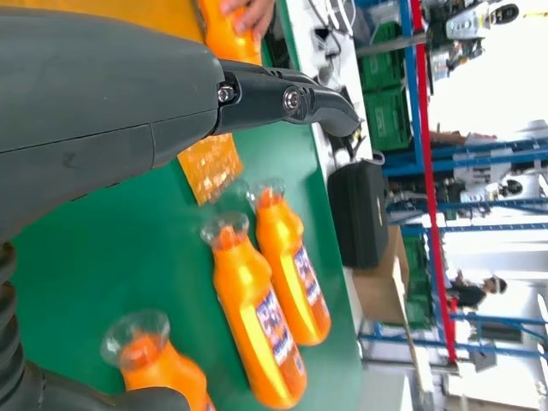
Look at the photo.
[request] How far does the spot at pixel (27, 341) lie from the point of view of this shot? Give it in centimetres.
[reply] around 28.1 cm
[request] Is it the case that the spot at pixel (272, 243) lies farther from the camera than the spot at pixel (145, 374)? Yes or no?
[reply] yes
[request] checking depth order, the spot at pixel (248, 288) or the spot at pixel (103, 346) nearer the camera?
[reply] the spot at pixel (103, 346)
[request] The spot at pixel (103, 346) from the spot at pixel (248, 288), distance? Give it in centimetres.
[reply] around 17.4 cm
